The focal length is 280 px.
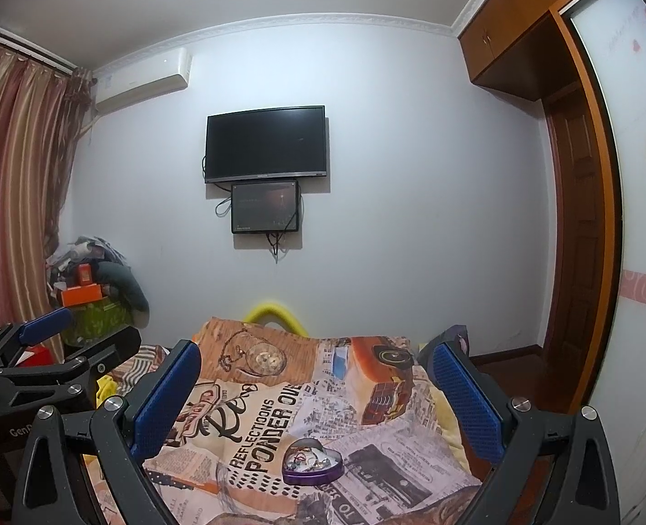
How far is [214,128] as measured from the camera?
1516 millimetres

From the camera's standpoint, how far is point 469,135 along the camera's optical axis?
62.63 inches

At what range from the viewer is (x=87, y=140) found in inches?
61.49

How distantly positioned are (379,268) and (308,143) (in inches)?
33.74

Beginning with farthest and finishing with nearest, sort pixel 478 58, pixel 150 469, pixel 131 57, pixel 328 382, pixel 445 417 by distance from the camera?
pixel 131 57, pixel 478 58, pixel 328 382, pixel 445 417, pixel 150 469

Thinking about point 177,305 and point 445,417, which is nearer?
point 445,417

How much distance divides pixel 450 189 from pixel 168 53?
7.183ft

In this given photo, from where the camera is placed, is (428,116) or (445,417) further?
(428,116)

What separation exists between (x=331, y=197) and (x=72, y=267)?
5.613 ft

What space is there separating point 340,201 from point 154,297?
4.636ft

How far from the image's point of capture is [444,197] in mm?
1639

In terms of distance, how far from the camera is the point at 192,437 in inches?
16.63

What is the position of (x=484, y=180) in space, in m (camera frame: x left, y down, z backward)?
(-1.100, -0.559, -1.625)

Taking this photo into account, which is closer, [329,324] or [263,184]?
[263,184]

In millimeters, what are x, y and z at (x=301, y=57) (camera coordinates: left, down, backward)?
(132, -1387, -1530)

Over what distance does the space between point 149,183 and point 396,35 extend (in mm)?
2066

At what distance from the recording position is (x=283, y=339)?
40.95 inches

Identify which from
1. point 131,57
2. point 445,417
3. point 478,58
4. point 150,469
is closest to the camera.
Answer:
point 150,469

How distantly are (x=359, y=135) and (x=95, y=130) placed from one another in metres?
2.127

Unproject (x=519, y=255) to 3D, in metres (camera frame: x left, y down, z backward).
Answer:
(-1.429, -0.054, -1.684)

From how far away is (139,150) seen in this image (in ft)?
5.224

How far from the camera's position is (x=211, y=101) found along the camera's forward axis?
156.2cm

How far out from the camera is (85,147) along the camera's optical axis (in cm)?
156.9
